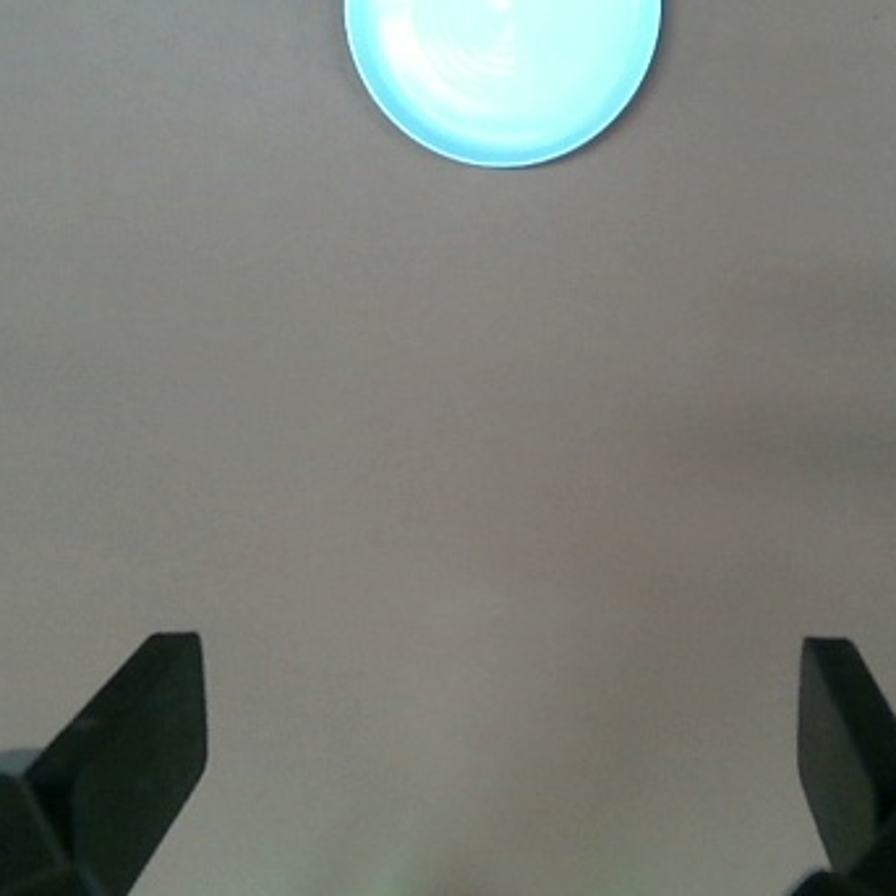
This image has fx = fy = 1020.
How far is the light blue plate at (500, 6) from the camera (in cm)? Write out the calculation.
Actual span ≈ 18.4 cm
Edge pixels: (346, 3), (659, 3)
Span in pixels = 659 − 346 = 313 px
Depth = focal length × actual span ÷ span in pixels = 1020 × 18.4 ÷ 313 = 60.0 cm
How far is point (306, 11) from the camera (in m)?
0.614
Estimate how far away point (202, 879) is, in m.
0.717
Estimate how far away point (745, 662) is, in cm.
66.6
